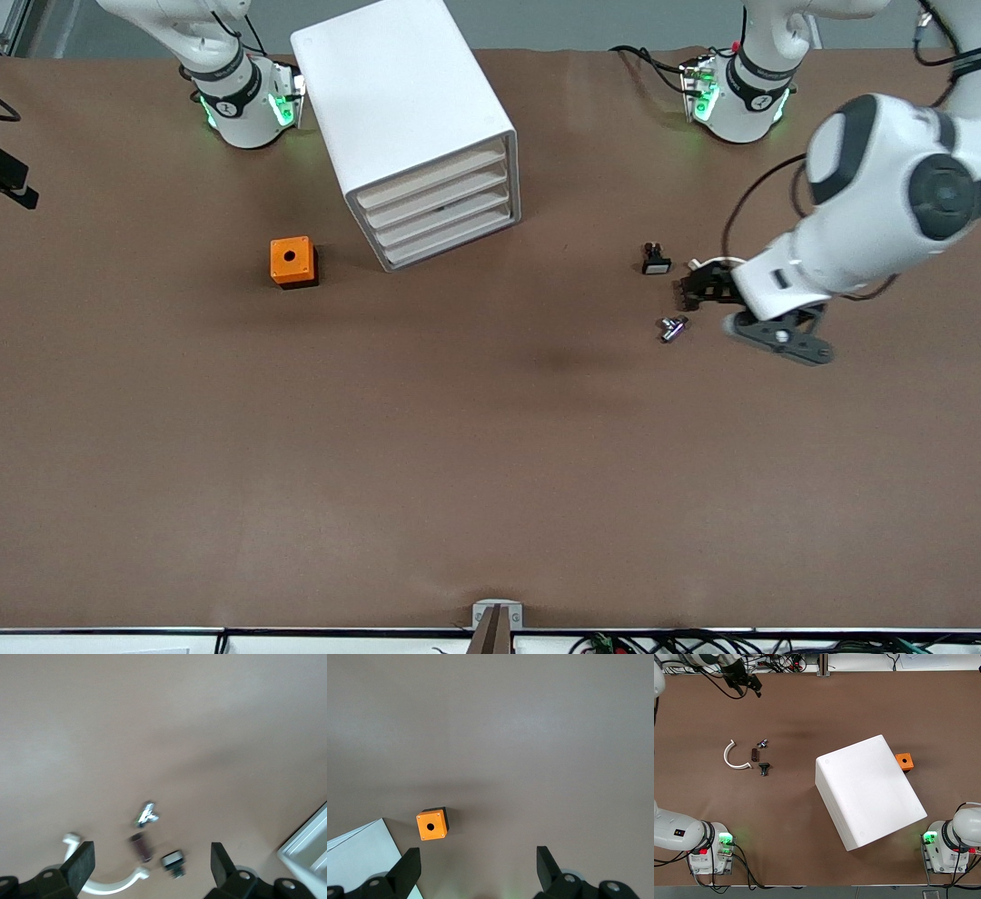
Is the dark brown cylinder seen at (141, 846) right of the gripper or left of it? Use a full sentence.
Relative to my fingers, the dark brown cylinder seen at (141, 846) is on my left.
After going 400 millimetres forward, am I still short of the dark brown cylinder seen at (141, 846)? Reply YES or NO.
NO
